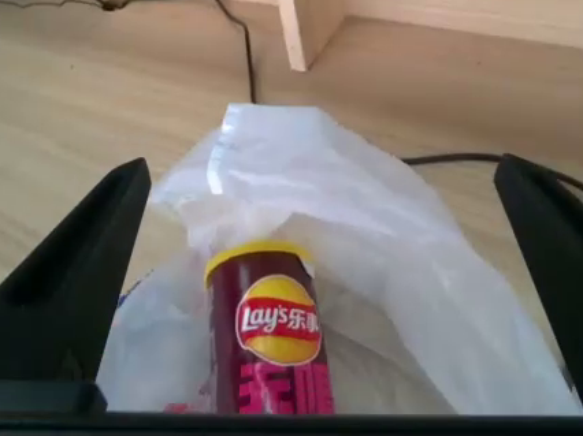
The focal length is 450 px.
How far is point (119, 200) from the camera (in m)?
0.10
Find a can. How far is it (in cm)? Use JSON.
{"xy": [271, 379], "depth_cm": 19.9}
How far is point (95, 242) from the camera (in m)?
0.09
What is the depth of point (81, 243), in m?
0.09
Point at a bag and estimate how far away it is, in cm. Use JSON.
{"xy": [438, 351], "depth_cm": 22.4}
